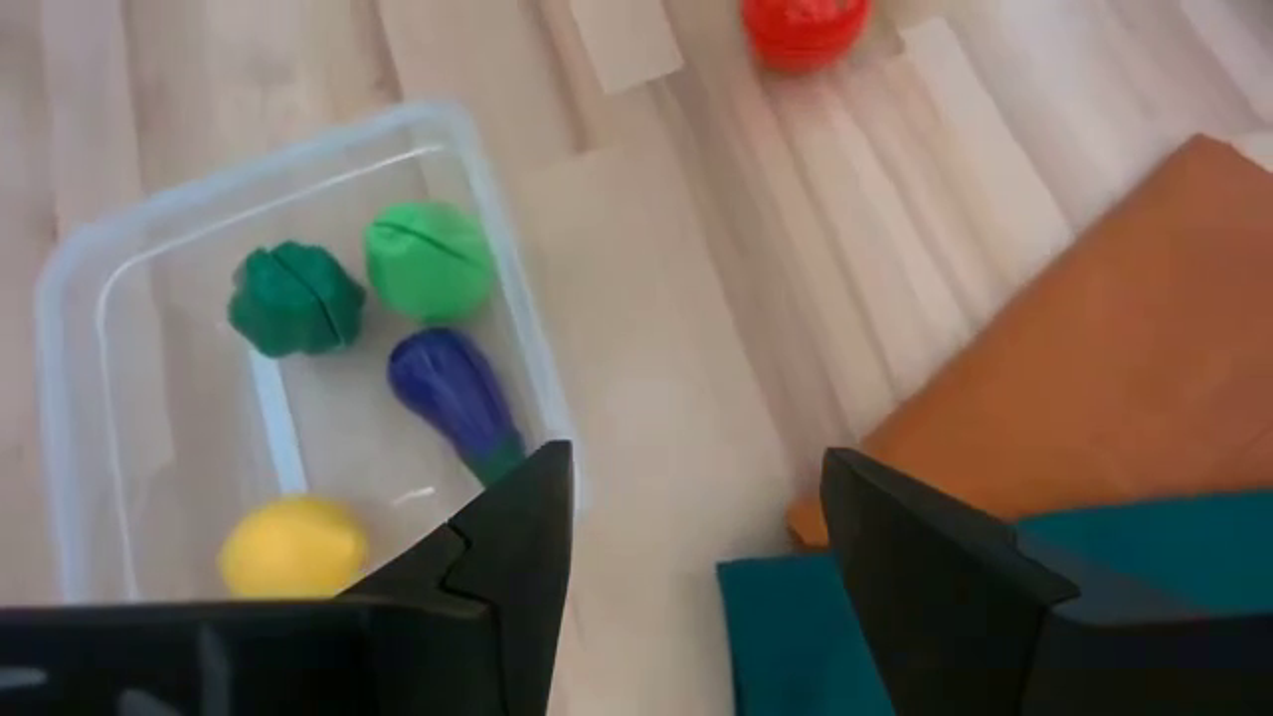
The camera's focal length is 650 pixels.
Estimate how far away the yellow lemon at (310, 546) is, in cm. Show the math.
True size ≈ 4.9 cm
Edge pixels: (223, 546), (366, 546)
Size in pixels = 366 - 223 = 143 px
Distance from the camera = focal length * true size / size in pixels = 650 * 4.9 / 143 = 22.3 cm
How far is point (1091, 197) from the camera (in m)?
0.270
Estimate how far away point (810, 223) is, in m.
0.280
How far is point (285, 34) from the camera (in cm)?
33.5
